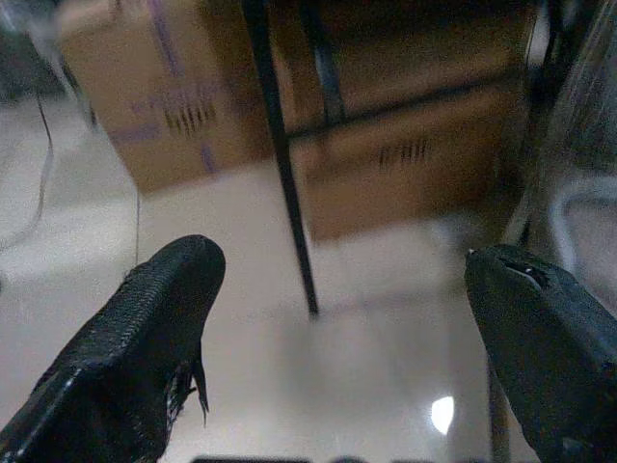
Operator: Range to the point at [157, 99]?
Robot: Approximately 1081 millimetres.
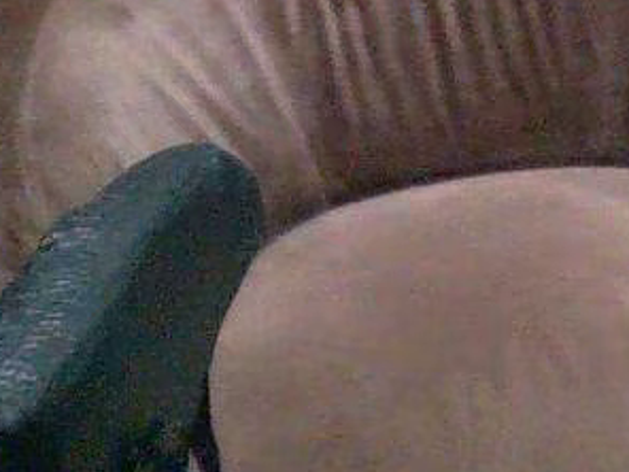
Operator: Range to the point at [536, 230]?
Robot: Approximately 773 millimetres.
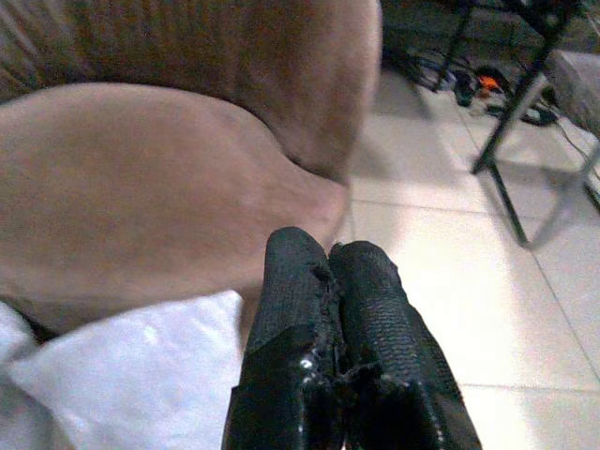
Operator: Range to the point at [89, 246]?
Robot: Approximately 512 millimetres.
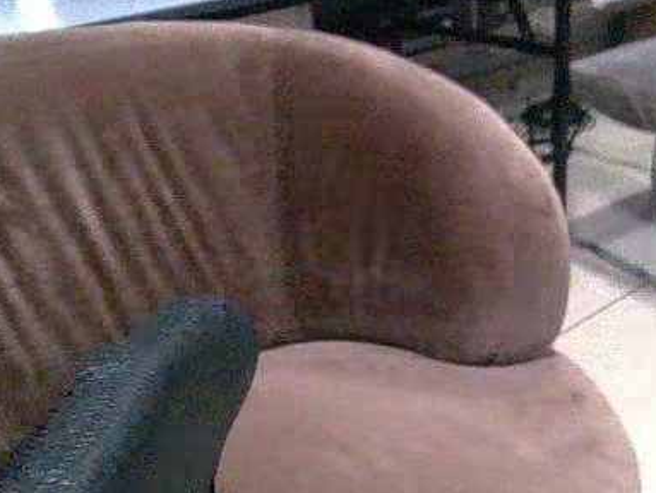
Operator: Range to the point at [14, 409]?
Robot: Approximately 725 millimetres.
